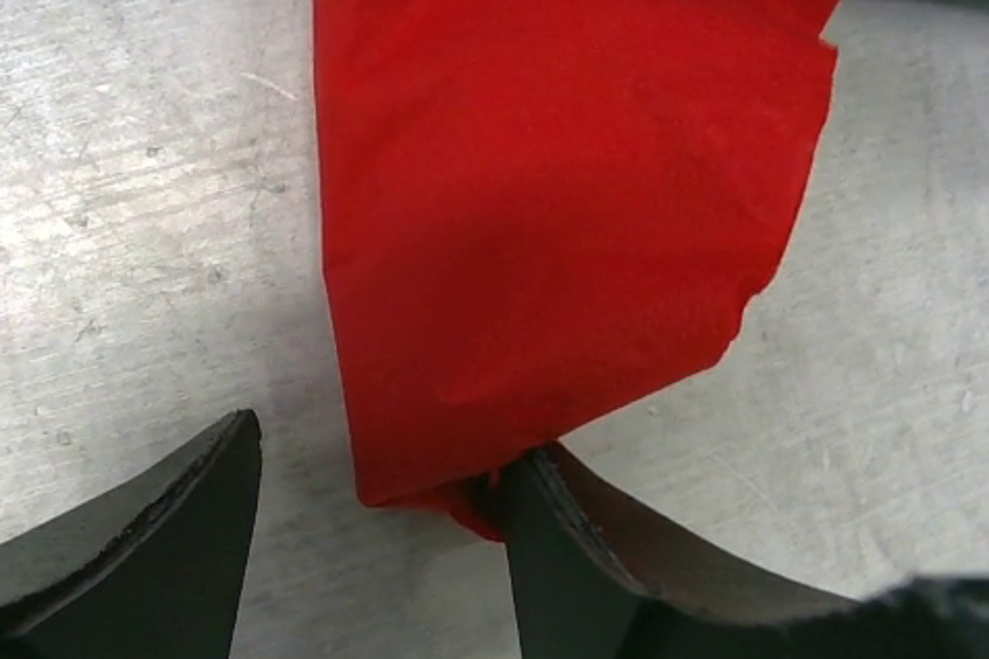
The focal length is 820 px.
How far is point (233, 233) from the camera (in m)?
0.152
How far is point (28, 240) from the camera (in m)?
0.144
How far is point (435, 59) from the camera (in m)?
0.138
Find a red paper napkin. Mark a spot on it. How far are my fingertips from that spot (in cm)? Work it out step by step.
Where the fingertips would meet: at (379, 427), depth ≈ 14.9 cm
Red paper napkin: at (570, 117), depth ≈ 13.9 cm
Forward = object depth − fingertip depth = 13.9 − 14.9 = -1.0 cm
Right of the fingertips ≈ 3.3 cm
Down from the fingertips ≈ -5.4 cm
Total distance = √(forward² + right² + down²) = √((-1.0)² + 3.3² + (-5.4)²) = 6.4 cm
